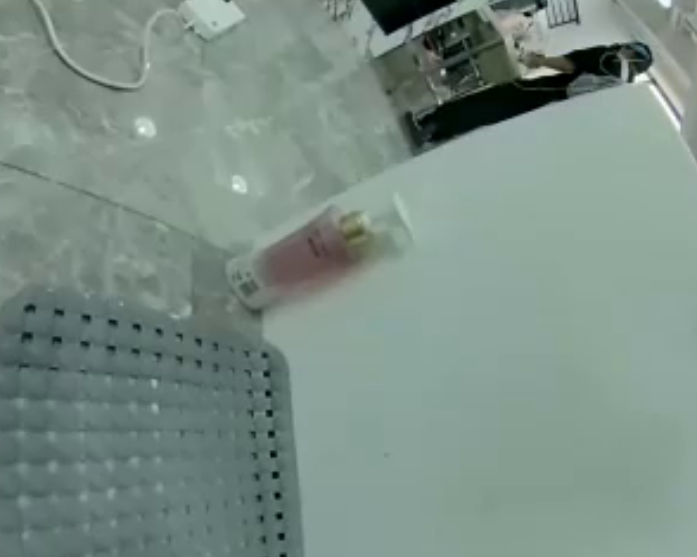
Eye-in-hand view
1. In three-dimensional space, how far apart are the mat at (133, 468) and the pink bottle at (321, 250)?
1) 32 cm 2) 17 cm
1
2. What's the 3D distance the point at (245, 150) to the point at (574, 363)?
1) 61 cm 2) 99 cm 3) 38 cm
1
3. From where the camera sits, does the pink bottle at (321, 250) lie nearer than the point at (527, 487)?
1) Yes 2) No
2
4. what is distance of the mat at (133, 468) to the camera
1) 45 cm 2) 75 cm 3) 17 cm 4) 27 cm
4
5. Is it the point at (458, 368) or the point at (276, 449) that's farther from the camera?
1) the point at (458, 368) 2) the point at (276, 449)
2
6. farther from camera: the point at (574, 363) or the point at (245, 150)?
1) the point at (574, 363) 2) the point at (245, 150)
2
